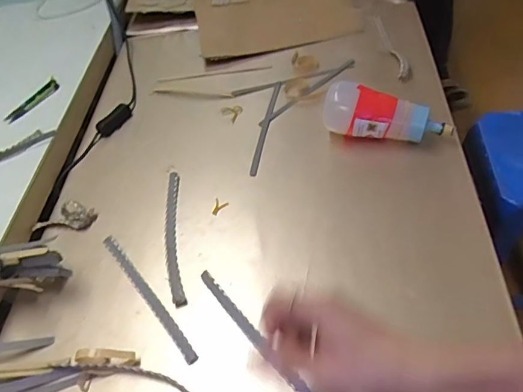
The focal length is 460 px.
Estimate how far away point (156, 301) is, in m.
0.496
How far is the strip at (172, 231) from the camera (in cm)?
54.6
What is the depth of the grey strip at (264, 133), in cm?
64.2
